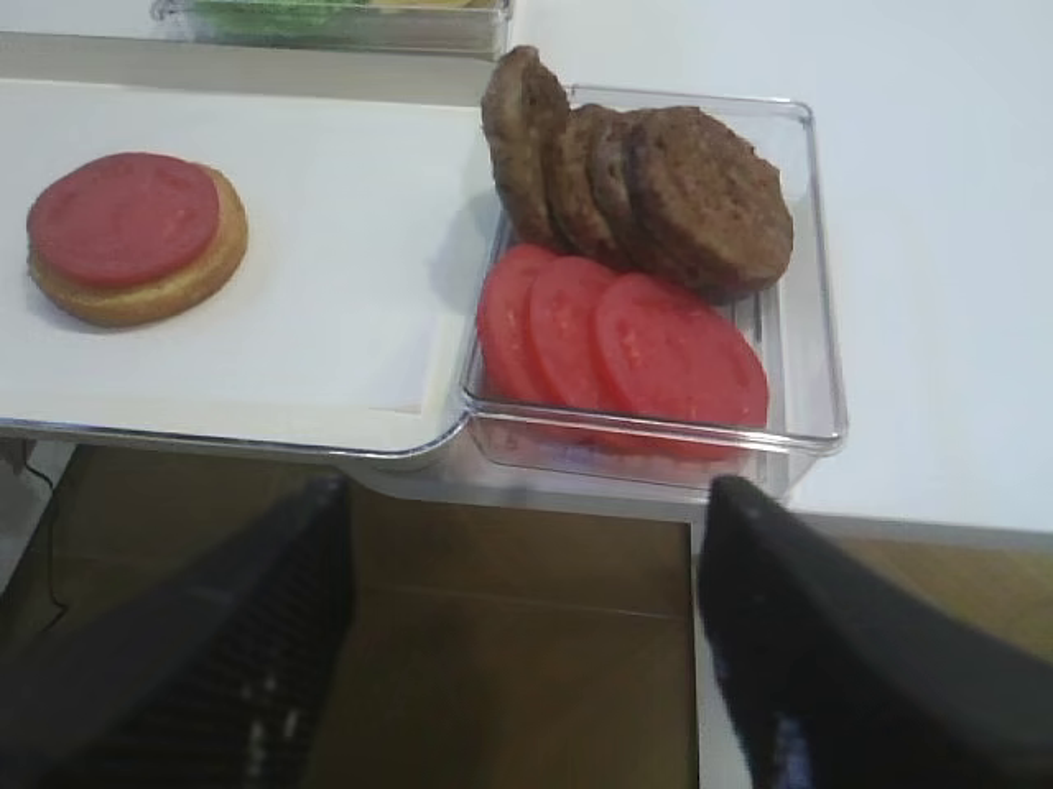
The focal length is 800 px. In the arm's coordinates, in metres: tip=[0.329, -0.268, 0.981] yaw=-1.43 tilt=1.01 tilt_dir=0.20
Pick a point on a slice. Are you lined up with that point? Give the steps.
Slice: pixel (514, 373)
Where the gripper would land if lowered vertically: (567, 752)
Offset right in the picture ≈ -0.014 m
Offset up in the picture ≈ 0.113 m
Picture right, in the arm's axes = (cos(yaw), sin(yaw)) = (cos(-1.43), sin(-1.43)) = (0.140, -0.990)
Picture up, in the arm's axes = (-sin(yaw), cos(yaw)) = (0.990, 0.140)
Move = offset right × picture right + offset up × picture up = -0.014 × (0.140, -0.990) + 0.113 × (0.990, 0.140) = (0.110, 0.030) m
New position = tip + move = (0.329, -0.268) + (0.110, 0.030) = (0.439, -0.238) m
Distance to move = √(0.110² + 0.030²) = 0.114 m
Lined up (within 0.02 m)? 0.114 ≥ 0.02, so no
